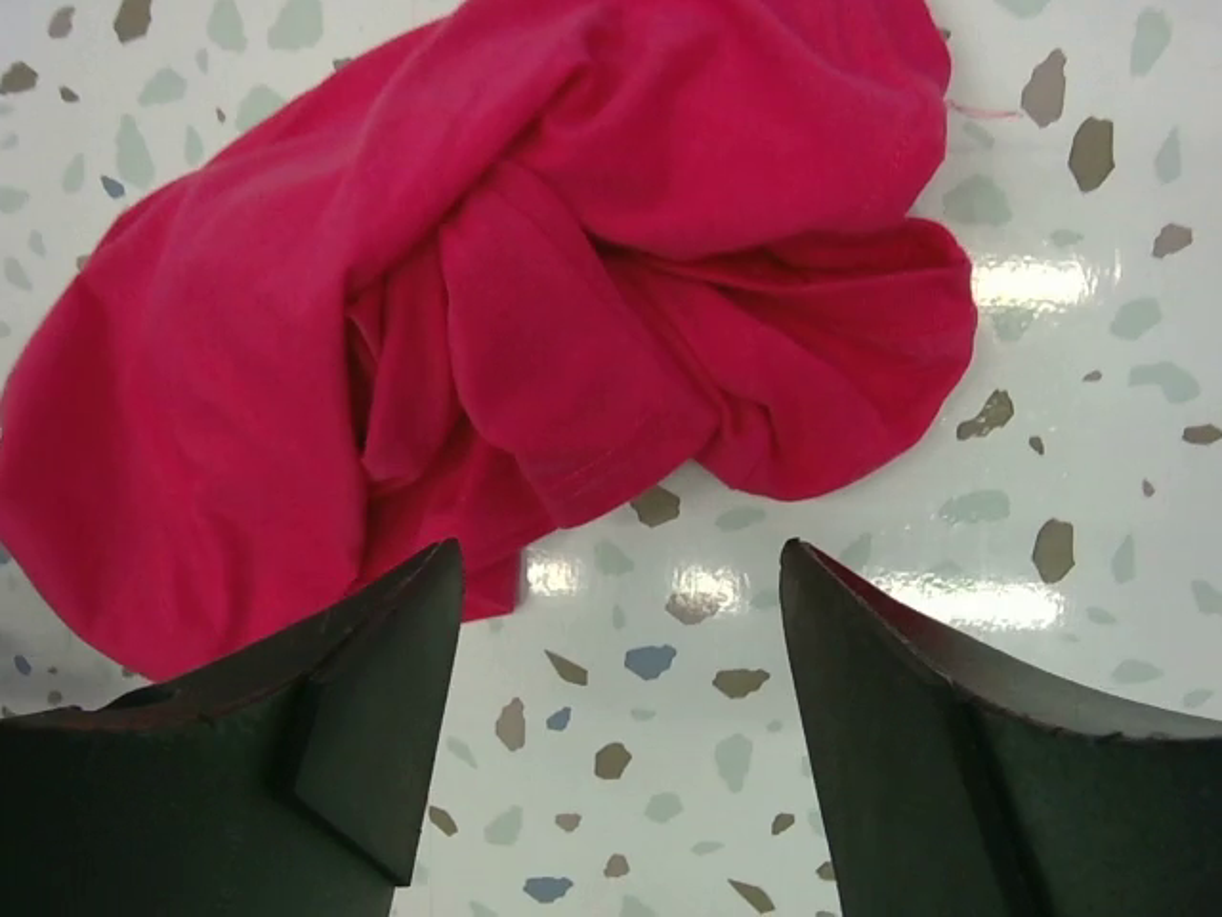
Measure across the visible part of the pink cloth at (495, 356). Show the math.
Physical size ≈ 15.9 cm
Edge pixels: (381, 49), (559, 527)
Apparent size = sqrt((559 - 381)^2 + (527 - 49)^2) = 510 px
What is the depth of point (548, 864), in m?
0.285
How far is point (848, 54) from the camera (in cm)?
19.9
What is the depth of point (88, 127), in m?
0.282
